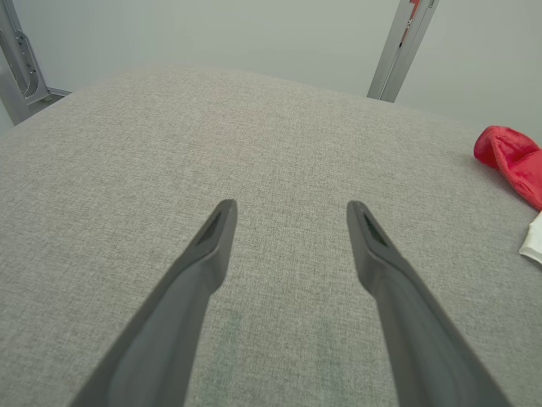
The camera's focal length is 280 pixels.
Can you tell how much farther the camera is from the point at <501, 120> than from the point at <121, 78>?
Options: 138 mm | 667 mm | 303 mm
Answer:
303 mm
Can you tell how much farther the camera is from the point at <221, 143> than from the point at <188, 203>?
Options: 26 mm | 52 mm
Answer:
52 mm
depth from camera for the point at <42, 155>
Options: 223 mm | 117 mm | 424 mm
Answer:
223 mm
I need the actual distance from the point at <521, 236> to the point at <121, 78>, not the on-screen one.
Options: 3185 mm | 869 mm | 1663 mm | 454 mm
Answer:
454 mm
